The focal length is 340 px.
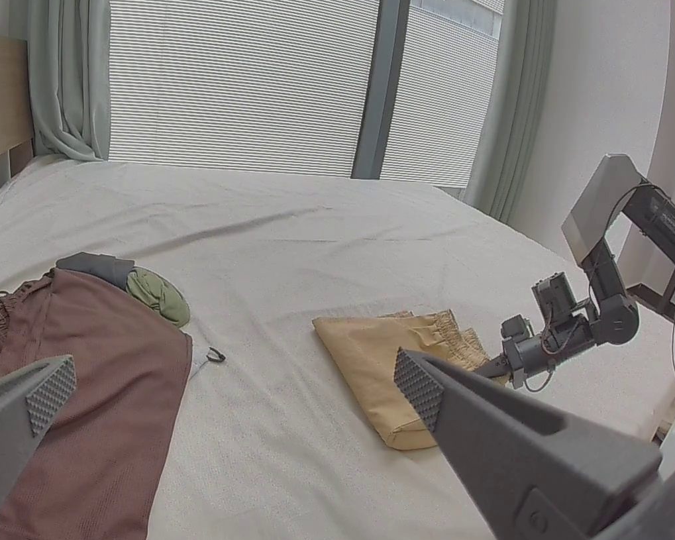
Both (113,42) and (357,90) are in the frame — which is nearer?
(113,42)

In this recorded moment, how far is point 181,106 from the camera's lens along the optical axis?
125.2 centimetres

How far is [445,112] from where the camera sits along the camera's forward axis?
6.177 feet

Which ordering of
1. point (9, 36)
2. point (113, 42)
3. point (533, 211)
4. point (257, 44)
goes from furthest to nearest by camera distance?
point (533, 211) → point (257, 44) → point (113, 42) → point (9, 36)

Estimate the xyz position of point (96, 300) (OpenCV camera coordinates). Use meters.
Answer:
(-0.354, 0.063, 0.440)

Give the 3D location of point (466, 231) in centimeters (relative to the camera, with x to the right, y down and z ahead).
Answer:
(48.6, -12.8, 130.9)

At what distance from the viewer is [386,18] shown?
147.1 centimetres

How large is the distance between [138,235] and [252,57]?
3.488 feet

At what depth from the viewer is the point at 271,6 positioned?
1231mm

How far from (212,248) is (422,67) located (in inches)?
61.54

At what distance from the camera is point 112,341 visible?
395 mm

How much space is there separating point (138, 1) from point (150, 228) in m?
1.035

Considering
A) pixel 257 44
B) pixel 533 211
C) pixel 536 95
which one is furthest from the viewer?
pixel 533 211

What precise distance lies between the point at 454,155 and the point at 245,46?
1.393 m

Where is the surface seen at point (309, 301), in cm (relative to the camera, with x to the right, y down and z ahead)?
(-5.4, 6.2, 68.5)

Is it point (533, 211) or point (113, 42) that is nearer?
point (113, 42)

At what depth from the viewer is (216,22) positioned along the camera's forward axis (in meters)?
1.144

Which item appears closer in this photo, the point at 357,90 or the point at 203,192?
the point at 203,192

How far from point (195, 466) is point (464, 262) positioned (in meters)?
0.896

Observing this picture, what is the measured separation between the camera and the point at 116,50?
3.236ft

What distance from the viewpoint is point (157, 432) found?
1.163 ft

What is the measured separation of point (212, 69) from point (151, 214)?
837 millimetres

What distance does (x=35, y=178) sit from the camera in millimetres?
788
